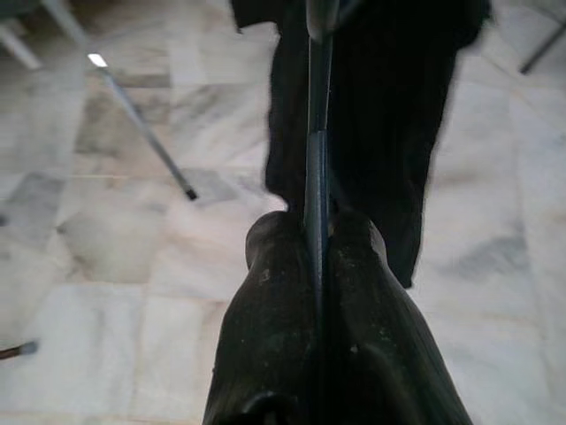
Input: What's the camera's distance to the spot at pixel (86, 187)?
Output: The depth is 1.03 metres.
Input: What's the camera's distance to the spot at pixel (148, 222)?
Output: The depth is 0.95 metres.
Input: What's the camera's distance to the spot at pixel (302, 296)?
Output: The depth is 0.06 metres.
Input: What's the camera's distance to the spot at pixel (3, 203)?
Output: The depth is 1.05 metres.
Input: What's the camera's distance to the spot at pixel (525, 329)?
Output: The depth is 0.77 metres.
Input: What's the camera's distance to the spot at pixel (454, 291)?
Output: The depth is 0.81 metres.
